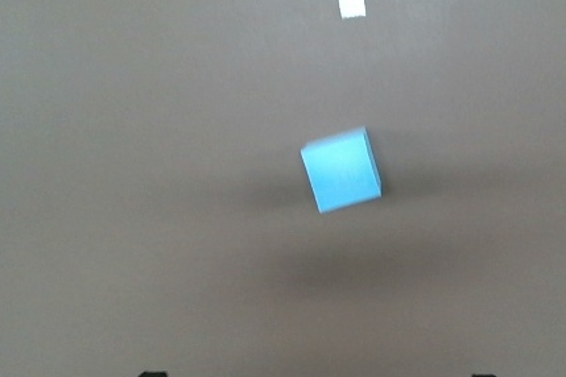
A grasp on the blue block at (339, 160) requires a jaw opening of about 0.061 m.
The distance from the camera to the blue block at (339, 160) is 0.470 m.
